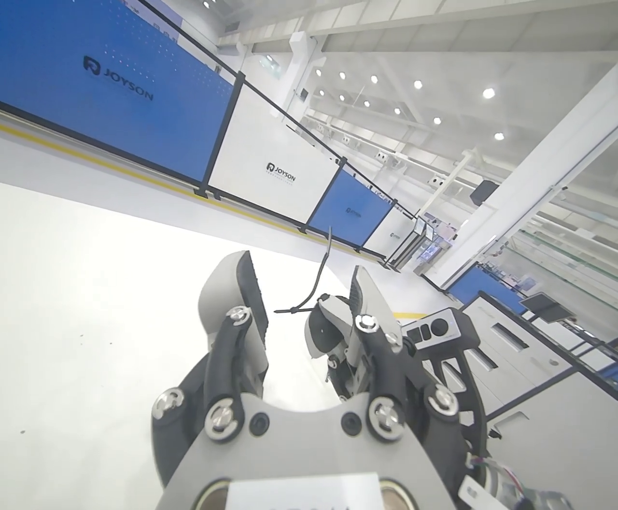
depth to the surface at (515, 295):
355 cm.
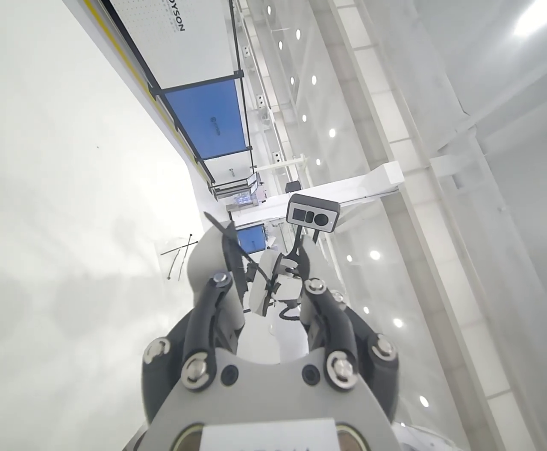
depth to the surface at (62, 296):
17 cm.
